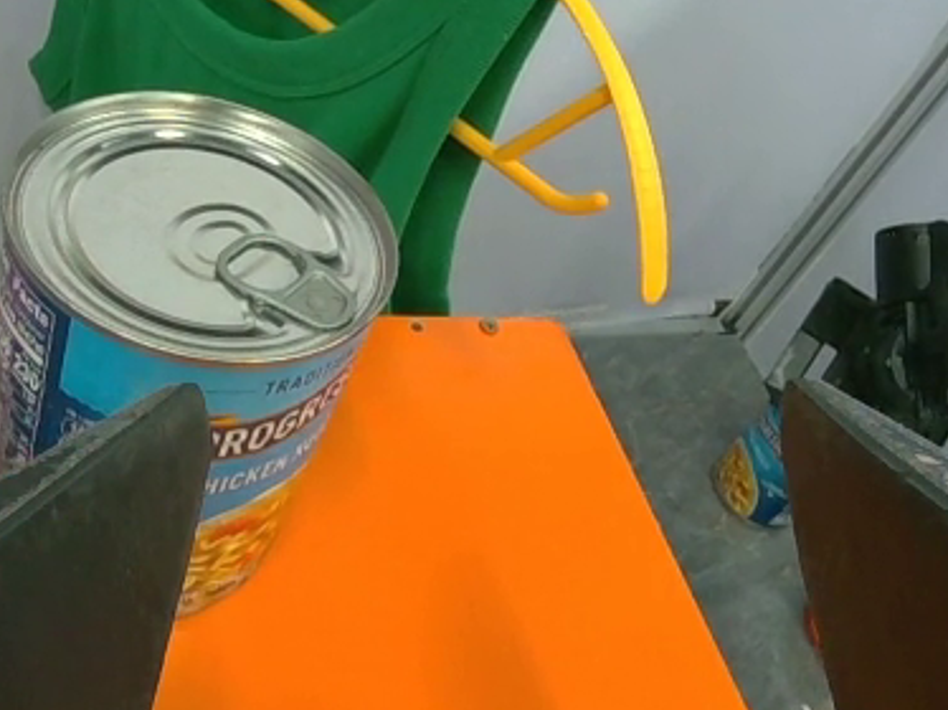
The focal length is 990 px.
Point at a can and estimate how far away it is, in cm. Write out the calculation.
Location: (188, 239)
Endpoints: (0, 257), (329, 414)
Size in pixels = sqrt((329 - 0)**2 + (414 - 257)**2) = 365 px
Physical size ~ 7.5 cm
Depth = focal length * physical size / size in pixels = 990 * 7.5 / 365 = 20.3 cm
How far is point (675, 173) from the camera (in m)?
0.877
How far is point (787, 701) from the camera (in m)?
0.759
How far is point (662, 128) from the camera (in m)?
0.822
